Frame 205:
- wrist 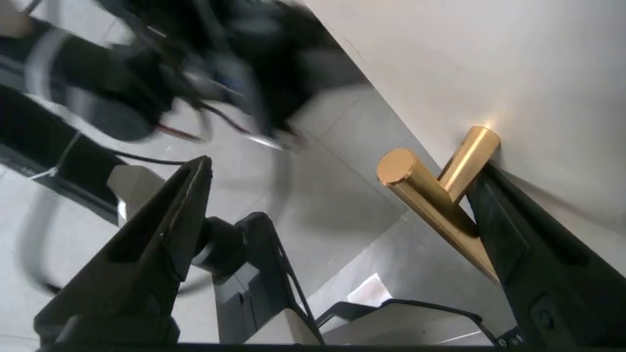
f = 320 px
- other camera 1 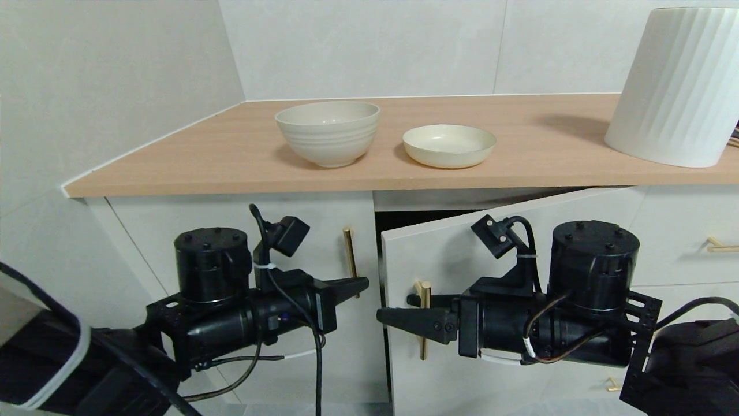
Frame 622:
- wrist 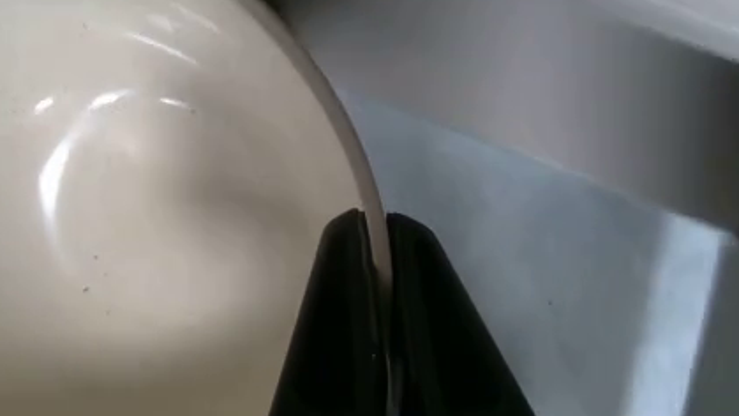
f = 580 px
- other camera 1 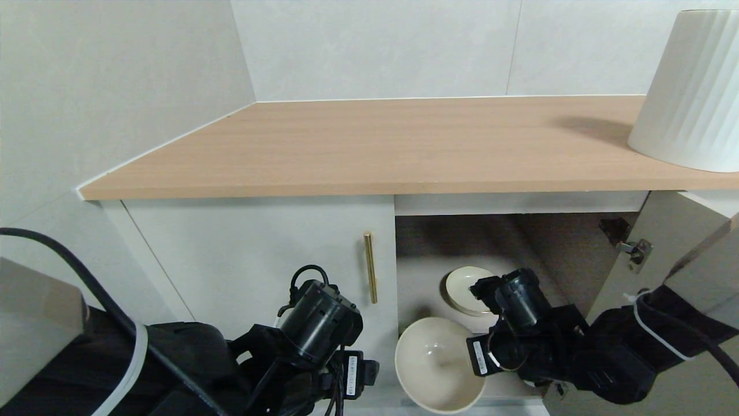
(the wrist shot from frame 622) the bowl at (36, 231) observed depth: 17.1 centimetres
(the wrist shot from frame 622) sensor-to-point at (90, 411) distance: 16.1 centimetres
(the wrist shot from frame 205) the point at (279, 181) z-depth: 71.5 centimetres
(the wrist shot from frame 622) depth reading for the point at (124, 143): 16.8 centimetres
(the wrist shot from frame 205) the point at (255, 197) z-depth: 72.2 centimetres
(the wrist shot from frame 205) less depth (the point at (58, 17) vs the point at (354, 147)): the point at (58, 17)
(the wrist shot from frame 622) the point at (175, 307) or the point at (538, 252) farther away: the point at (538, 252)
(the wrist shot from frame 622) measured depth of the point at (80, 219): 17.2 centimetres
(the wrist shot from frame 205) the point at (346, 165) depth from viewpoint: 74.1 centimetres
